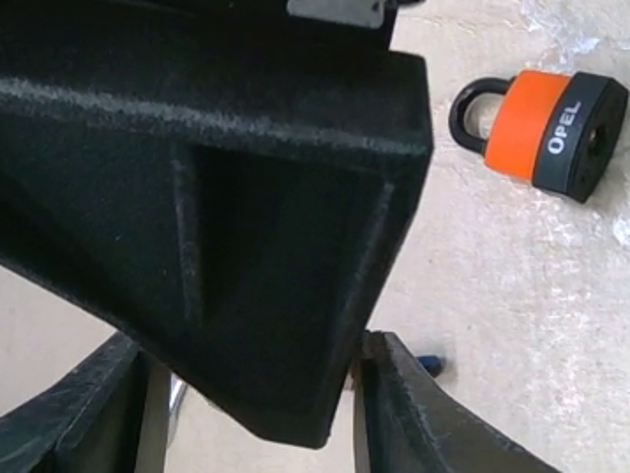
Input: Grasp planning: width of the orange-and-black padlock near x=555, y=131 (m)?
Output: 0.041 m
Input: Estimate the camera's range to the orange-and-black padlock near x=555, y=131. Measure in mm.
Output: 276 mm
